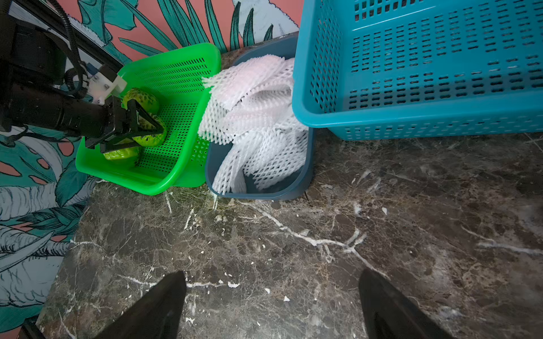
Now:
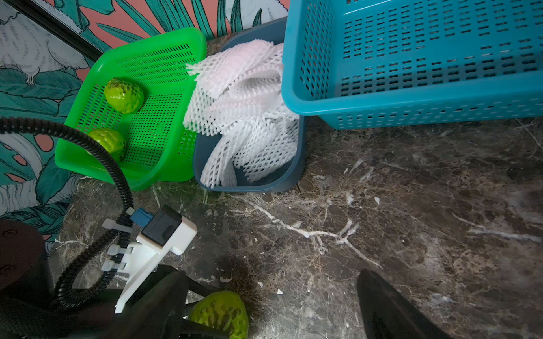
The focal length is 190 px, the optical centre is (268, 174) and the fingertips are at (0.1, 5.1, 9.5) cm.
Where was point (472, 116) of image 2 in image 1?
[479, 130]
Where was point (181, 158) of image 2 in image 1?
[194, 165]
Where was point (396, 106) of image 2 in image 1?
[403, 120]
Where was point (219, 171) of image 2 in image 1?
[230, 178]
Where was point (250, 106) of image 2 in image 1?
[262, 118]
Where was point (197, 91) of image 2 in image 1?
[212, 102]
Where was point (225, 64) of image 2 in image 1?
[239, 78]
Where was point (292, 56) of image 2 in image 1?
[302, 71]
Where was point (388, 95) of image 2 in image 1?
[395, 109]
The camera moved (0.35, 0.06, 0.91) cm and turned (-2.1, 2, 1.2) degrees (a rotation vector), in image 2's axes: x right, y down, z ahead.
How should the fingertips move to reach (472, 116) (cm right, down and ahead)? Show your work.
Same point in image 1: (479, 130)
Lens distortion: small
With the camera's turn undone = (479, 130) rotated by (2.1, -2, -1.2) degrees = (466, 120)
Disparity in x = 466 − 472 = -6 px, too small to triangulate
Estimated depth ≈ 19.3 cm
Right of the camera ≈ 20.7 cm
Down from the camera ≈ -5.5 cm
From the fingertips = (right, down, depth) − fingertips = (20.7, -5.5, 19.3) − (0.1, 5.1, 9.5) = (20.6, -10.6, 9.8) cm
Would closing now pinch that exact spot? no
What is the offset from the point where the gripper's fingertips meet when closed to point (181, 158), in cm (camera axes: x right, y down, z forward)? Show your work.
Same point in image 1: (194, 165)
Lens distortion: small
With the camera's turn undone = (194, 165) rotated by (2.1, -2, -1.2) degrees = (186, 159)
Disparity in x = 186 − 181 = 5 px, too small to triangulate
Estimated depth ≈ 30.0 cm
Right of the camera = (x − centre x) × depth ÷ focal length = (181 − 268) × 30.0 ÷ 190 = -13.7 cm
Down from the camera = (y − centre y) × depth ÷ focal length = (158 − 174) × 30.0 ÷ 190 = -2.5 cm
From the fingertips = (right, down, depth) − fingertips = (-13.7, -2.5, 30.0) − (0.1, 5.1, 9.5) = (-13.8, -7.6, 20.5) cm
Would closing now pinch that exact spot? no
